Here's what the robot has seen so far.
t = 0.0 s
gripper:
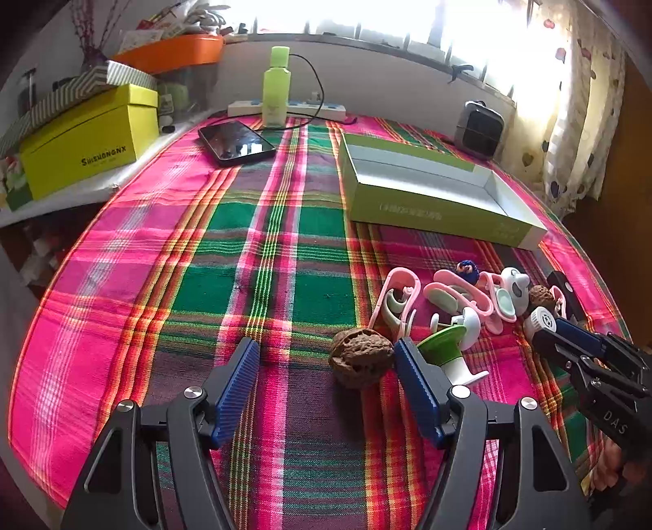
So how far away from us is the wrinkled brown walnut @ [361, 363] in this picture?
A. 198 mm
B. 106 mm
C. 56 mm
B
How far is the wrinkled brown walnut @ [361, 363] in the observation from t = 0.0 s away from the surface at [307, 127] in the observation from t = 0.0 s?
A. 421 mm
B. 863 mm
A
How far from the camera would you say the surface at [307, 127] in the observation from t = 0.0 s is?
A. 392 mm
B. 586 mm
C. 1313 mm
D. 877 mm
A
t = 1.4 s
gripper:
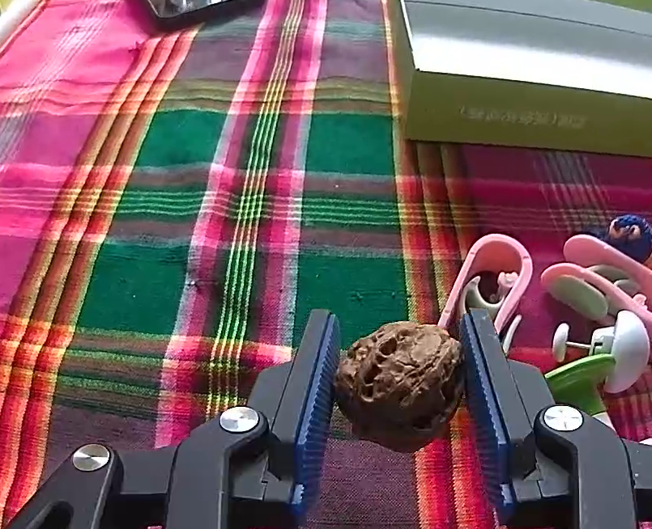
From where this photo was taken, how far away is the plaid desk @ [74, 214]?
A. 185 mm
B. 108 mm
A
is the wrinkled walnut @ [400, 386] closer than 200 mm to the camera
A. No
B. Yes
B
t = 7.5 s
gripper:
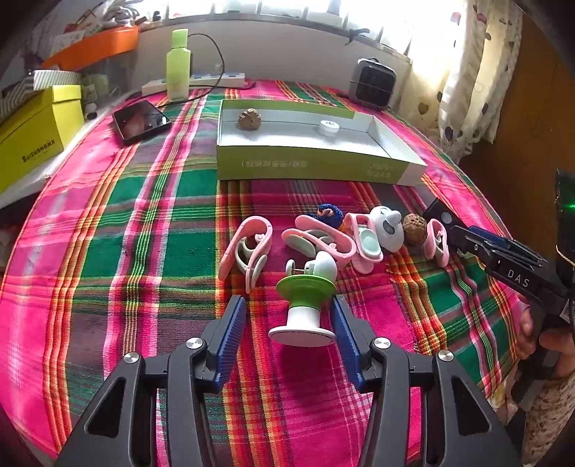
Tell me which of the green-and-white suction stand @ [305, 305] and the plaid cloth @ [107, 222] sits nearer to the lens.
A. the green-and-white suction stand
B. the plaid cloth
A
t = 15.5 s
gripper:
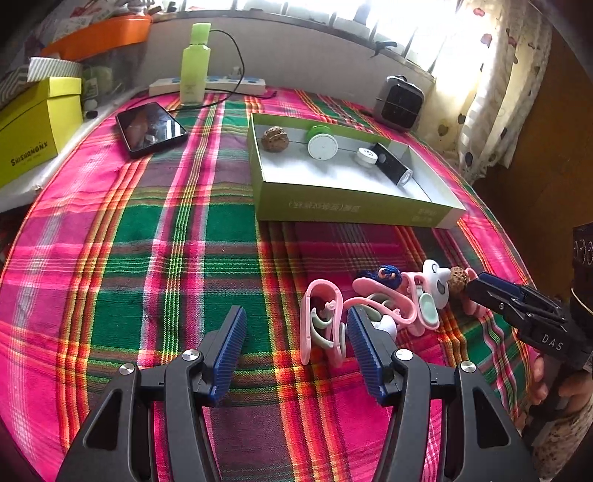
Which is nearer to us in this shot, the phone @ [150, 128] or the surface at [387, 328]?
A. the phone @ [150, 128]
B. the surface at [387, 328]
B
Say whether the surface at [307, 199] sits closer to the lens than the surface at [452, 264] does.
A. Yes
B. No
A
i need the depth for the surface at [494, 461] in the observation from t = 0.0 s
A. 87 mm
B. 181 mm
A
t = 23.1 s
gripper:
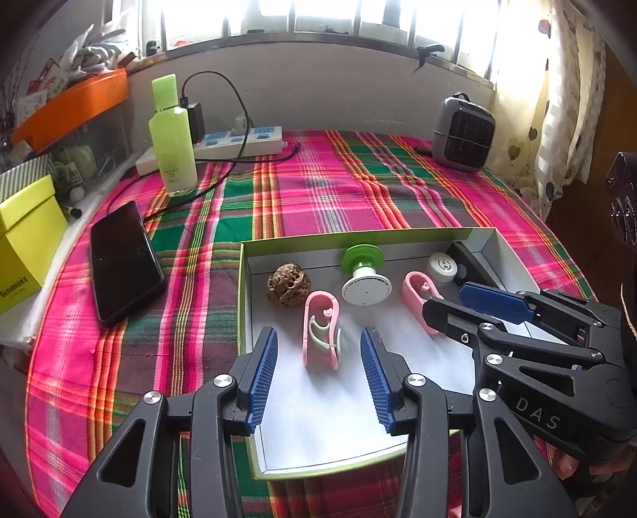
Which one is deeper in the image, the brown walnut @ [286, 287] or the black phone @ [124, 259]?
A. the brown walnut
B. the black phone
B
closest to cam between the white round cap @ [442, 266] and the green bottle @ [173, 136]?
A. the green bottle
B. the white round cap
B
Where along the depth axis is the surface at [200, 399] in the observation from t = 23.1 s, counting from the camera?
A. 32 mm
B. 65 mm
B
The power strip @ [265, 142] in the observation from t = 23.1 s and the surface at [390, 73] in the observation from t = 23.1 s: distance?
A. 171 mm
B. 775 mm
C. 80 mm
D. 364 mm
D
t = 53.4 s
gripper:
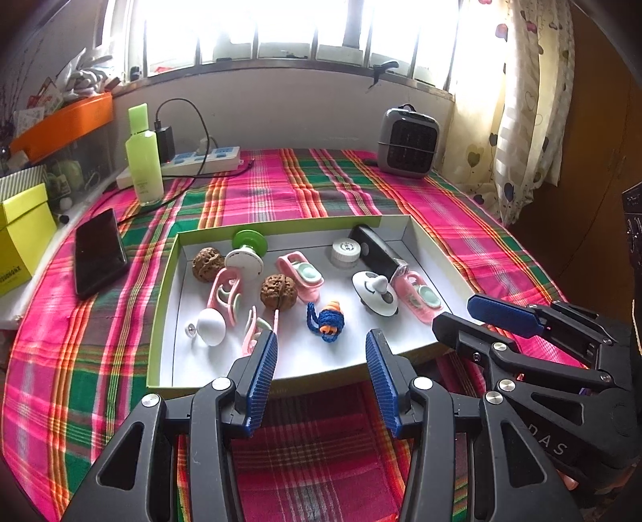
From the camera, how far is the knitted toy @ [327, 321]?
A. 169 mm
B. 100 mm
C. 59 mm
A
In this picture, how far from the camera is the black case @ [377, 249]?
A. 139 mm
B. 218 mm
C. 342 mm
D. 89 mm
B
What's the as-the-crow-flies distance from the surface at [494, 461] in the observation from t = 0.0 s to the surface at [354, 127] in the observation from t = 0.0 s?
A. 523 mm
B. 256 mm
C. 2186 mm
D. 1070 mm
A
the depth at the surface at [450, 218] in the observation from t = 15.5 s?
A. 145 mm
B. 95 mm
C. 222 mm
C
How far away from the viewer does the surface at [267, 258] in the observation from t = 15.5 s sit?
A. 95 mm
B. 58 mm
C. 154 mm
C
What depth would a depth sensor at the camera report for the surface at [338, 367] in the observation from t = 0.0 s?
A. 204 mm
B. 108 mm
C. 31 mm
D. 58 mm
B
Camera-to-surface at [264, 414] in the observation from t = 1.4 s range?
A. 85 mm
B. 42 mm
A
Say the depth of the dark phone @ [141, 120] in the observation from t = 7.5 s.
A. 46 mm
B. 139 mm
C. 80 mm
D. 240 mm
D
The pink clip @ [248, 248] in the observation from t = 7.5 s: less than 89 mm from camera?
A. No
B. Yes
A
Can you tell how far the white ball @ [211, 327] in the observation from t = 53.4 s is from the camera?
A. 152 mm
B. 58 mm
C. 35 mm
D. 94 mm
A
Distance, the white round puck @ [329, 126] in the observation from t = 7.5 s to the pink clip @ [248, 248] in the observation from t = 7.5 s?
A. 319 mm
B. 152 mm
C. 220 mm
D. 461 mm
C
